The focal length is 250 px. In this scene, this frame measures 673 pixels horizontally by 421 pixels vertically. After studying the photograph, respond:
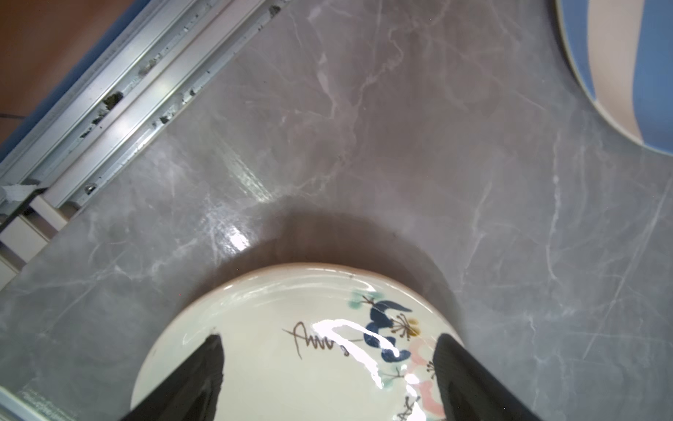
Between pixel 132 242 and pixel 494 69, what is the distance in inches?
8.21

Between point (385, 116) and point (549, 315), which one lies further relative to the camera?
point (549, 315)

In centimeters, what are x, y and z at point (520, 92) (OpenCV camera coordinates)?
(9.5, -5.7, 12.9)

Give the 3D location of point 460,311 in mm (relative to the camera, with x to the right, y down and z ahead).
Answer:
(77, 59, 156)

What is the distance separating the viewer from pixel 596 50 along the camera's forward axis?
0.12 metres

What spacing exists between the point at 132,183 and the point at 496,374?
0.813 feet

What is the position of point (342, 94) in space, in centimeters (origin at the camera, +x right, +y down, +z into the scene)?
(0.3, -5.4, 12.3)

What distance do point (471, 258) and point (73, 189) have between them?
0.753ft

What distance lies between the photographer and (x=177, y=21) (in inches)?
4.77

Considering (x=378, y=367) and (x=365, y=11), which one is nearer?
(x=365, y=11)

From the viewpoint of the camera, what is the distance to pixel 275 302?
0.440ft

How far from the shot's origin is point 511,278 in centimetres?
15.3

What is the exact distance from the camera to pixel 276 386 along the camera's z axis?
151mm

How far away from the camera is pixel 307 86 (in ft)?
0.40

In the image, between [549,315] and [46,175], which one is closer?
[46,175]

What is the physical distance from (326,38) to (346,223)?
0.286 feet

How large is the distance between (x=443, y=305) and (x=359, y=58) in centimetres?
14.1

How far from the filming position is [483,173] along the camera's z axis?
0.451ft

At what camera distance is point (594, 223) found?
0.489 feet

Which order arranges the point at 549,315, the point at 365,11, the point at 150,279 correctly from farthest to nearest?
1. the point at 549,315
2. the point at 150,279
3. the point at 365,11

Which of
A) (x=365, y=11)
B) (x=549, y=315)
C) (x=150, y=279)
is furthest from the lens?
(x=549, y=315)

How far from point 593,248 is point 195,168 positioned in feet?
0.77

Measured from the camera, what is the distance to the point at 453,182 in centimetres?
13.7
